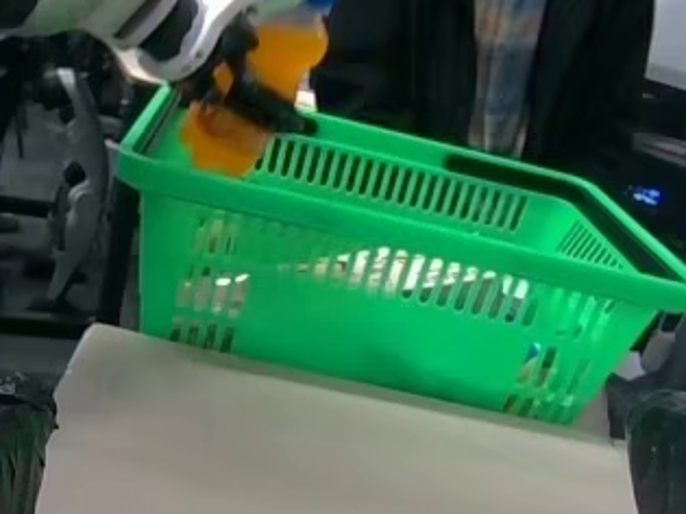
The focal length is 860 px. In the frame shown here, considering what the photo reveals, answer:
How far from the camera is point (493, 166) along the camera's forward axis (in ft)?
2.668

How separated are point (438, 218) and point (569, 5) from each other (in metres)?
0.375

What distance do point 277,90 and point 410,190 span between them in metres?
0.286

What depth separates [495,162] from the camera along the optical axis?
81.1cm

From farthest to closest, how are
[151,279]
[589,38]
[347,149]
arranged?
[589,38], [347,149], [151,279]

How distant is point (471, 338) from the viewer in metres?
0.616

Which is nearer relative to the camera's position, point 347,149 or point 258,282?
point 258,282

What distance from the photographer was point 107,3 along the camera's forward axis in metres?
0.433

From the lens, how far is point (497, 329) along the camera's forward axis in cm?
61.5

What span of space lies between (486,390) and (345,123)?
284 millimetres

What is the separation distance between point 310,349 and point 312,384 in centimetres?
3.0

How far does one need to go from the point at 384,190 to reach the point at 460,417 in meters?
0.272

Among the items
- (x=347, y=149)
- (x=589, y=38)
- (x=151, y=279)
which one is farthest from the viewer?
(x=589, y=38)

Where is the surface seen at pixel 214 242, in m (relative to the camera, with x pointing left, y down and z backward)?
(0.085, -0.008, -0.566)

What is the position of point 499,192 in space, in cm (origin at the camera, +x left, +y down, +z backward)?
(-14.3, -5.7, -81.9)

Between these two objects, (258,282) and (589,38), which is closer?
(258,282)

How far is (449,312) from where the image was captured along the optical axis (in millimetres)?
608

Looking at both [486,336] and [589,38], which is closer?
[486,336]

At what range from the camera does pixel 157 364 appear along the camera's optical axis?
1.833 feet

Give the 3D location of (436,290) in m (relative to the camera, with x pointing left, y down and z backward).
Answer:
(-0.064, 0.025, -0.604)

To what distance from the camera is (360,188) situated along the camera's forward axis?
0.805m

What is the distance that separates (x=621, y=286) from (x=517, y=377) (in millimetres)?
96

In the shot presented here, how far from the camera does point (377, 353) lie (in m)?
0.615
